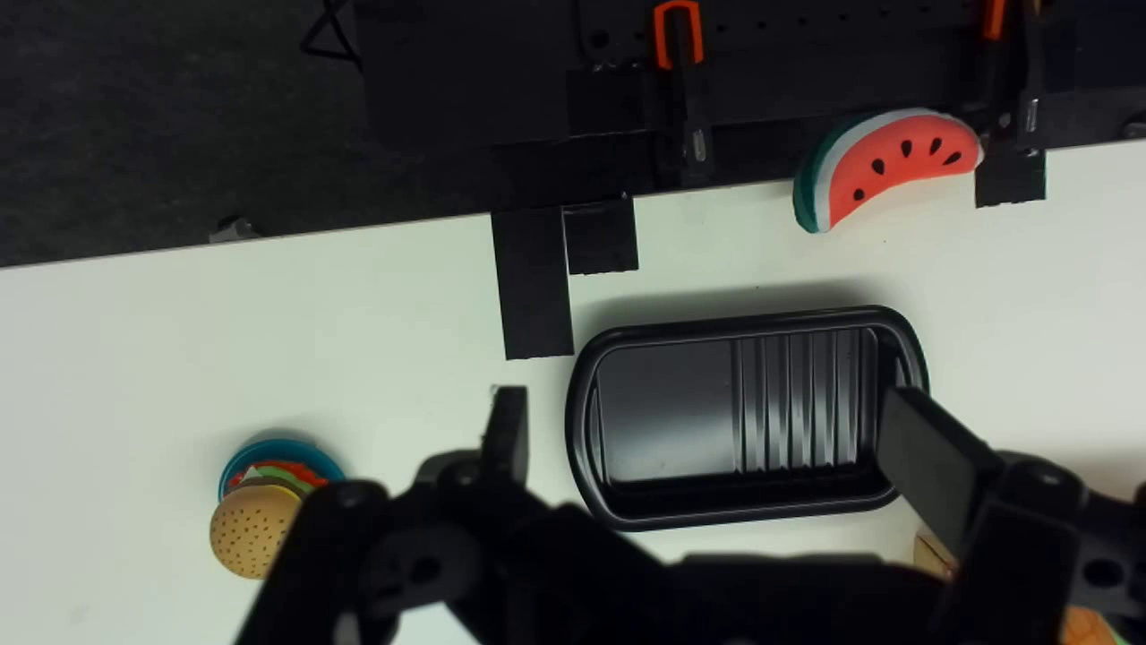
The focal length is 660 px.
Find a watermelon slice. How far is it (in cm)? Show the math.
Location: (904, 166)
Edge pixels: (793, 196), (966, 125)
Size in the image = √((966 - 793)² + (196 - 125)²) = 187 px
Real size ≈ 11.7 cm
Depth = focal length × real size / size in the image = 660 × 11.7 / 187 = 41.3 cm
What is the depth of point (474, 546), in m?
0.105
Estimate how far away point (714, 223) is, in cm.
46.1
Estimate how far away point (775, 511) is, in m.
0.479
